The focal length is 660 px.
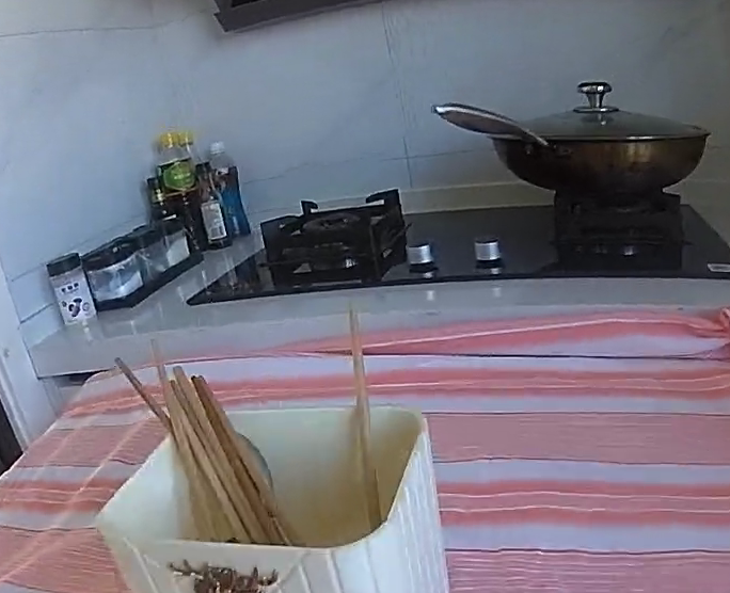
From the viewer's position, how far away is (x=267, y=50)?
125.8cm

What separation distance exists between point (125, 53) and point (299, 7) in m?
0.35

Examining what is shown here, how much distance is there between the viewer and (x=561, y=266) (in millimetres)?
795

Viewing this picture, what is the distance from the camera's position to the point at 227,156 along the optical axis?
52.78 inches

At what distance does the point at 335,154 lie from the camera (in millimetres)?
1296

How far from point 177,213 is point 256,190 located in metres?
0.19

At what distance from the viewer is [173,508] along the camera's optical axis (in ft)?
1.20

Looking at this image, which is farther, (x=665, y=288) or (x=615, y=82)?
(x=615, y=82)

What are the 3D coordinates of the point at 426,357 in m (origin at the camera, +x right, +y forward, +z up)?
(0.064, 0.688, -0.064)

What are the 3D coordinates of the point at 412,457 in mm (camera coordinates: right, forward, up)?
(23, 315, -79)

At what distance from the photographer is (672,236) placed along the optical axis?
830 mm

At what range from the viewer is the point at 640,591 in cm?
34.3

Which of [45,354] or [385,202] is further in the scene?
[385,202]

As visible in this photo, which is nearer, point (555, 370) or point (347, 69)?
point (555, 370)

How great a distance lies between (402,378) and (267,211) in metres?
0.79

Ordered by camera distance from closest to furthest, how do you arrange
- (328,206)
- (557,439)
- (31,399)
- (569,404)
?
(557,439) → (569,404) → (31,399) → (328,206)

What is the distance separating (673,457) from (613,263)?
1.161ft

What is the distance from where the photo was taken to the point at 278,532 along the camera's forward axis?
0.36 metres

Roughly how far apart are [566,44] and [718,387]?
30.54 inches

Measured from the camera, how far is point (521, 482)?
472 millimetres

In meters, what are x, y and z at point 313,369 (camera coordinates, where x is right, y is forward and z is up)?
(-0.056, 0.713, -0.079)

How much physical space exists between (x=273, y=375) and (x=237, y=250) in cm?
54.3

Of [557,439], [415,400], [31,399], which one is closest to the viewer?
[557,439]
